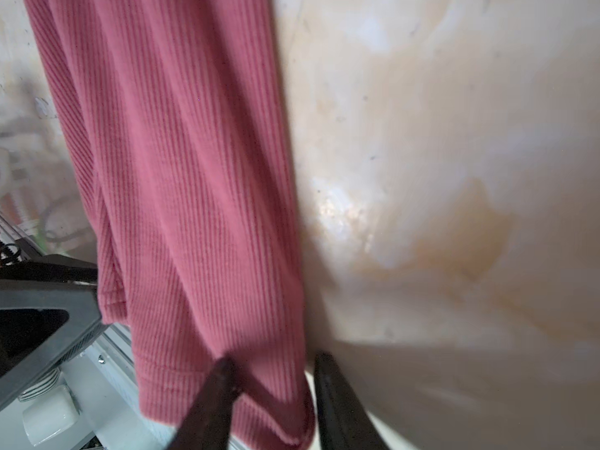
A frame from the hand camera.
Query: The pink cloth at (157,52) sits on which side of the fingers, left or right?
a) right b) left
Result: b
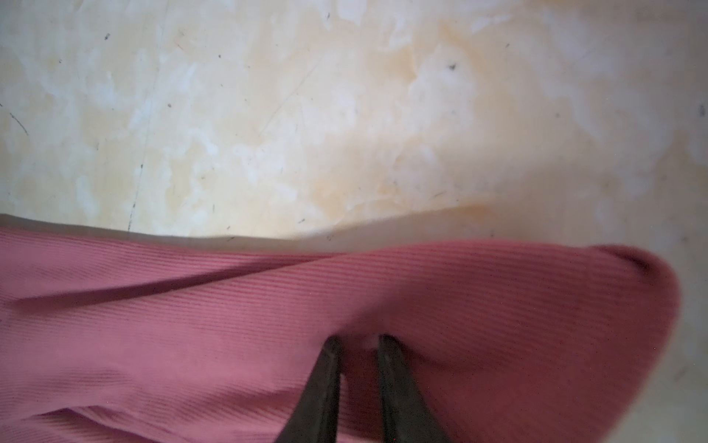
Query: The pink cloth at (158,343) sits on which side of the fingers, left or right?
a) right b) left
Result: b
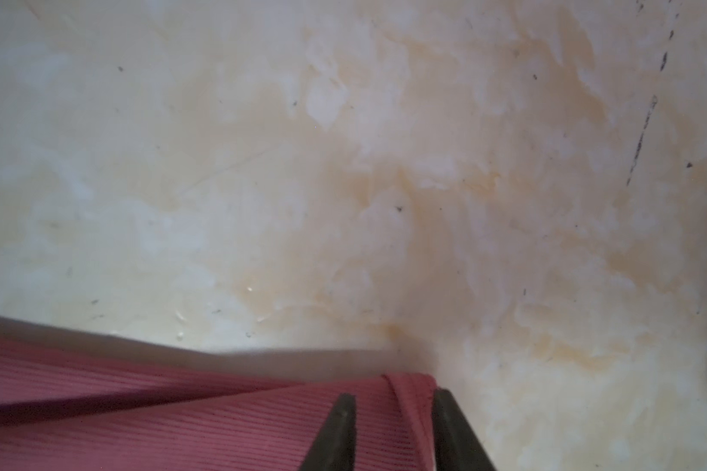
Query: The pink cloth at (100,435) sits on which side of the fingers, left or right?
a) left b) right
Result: a
